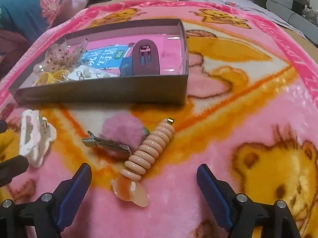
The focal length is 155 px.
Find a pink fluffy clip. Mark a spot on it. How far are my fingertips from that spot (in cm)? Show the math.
Where the fingertips would meet: at (145, 167), depth ≈ 12.9 cm
Pink fluffy clip: at (118, 133), depth ≈ 12.0 cm
Forward = object depth - fingertip depth = 12.0 - 12.9 = -0.9 cm
Right of the fingertips ≈ -2.1 cm
Down from the fingertips ≈ -3.0 cm
Straight-line distance = √(forward² + right² + down²) = √((-0.9)² + (-2.1)² + (-3.0)²) = 3.8 cm
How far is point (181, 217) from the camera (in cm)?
10.1
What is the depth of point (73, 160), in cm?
14.0
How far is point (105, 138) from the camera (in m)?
0.12
